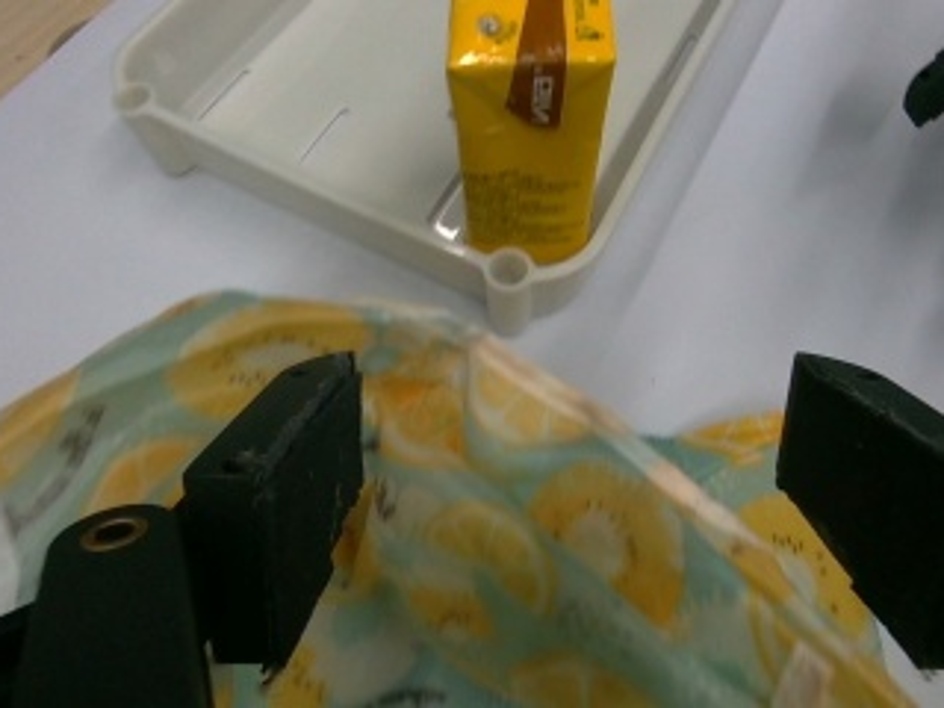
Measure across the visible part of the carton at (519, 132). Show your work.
Physical size ≈ 3.9 cm
Endpoints: (458, 132), (603, 132)
Size in the image = 603 - 458 = 145 px
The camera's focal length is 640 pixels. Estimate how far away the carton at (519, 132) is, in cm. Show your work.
Depth = focal length * physical size / size in the image = 640 * 3.9 / 145 = 17.2 cm
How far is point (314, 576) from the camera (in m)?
0.08
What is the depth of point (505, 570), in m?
0.14
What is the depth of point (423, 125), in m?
0.28
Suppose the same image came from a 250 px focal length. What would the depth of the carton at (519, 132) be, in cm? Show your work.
Depth = focal length * physical size / size in the image = 250 * 3.9 / 145 = 6.7 cm
